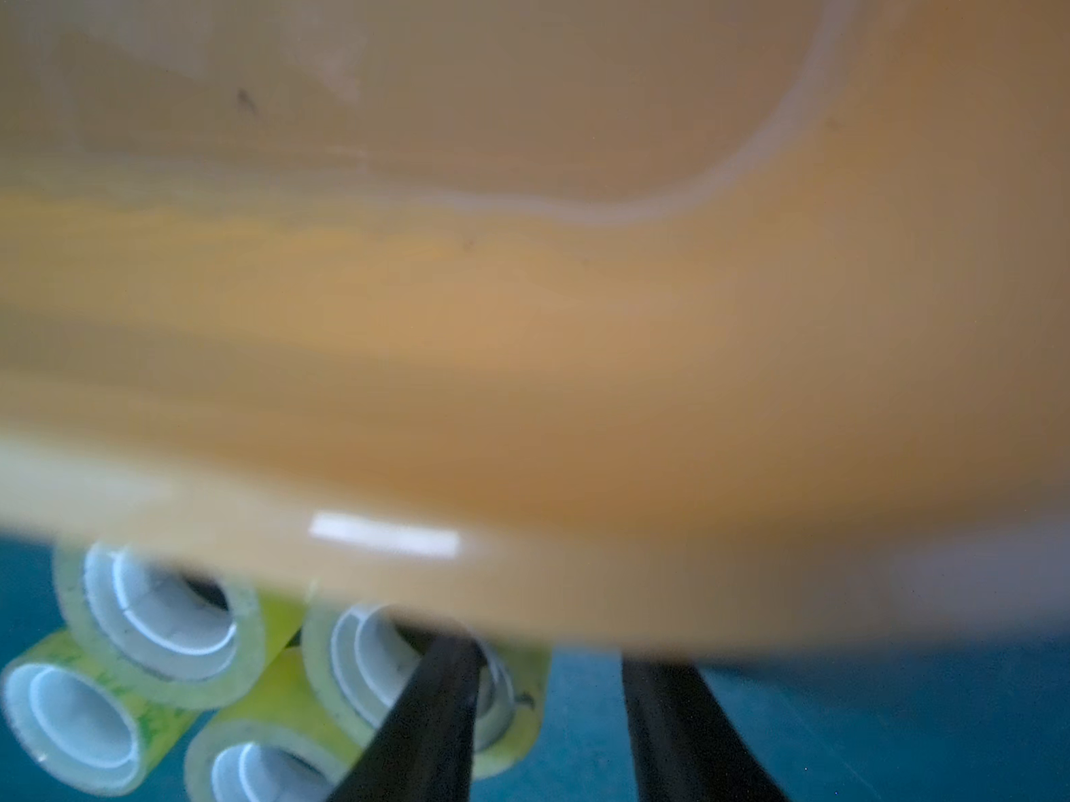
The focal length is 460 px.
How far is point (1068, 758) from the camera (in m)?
0.089
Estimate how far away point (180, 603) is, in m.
0.101
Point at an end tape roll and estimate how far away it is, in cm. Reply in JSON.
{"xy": [94, 735], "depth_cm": 11.4}
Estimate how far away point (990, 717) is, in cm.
8.9
